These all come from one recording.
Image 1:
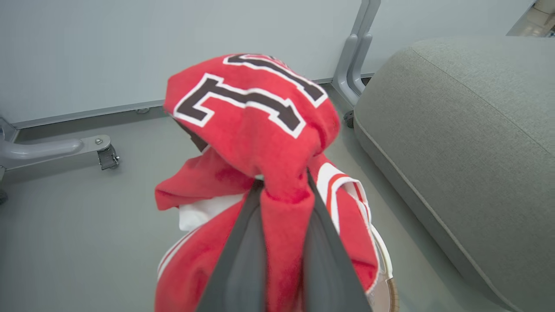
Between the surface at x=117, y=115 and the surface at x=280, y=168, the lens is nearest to the surface at x=280, y=168.
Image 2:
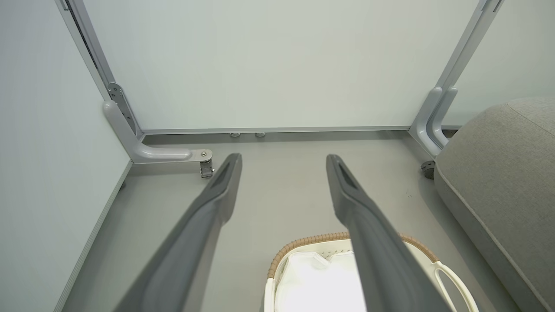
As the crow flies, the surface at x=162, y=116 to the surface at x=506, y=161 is 0.84 meters.
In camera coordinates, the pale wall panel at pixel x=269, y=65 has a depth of 0.57 meters.
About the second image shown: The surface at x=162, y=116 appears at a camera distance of 0.63 meters.
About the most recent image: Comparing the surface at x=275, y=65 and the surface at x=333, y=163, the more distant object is the surface at x=275, y=65.
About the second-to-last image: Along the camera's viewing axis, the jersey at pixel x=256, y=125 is 0.07 meters out.
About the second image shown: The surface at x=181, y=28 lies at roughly 0.48 meters from the camera.
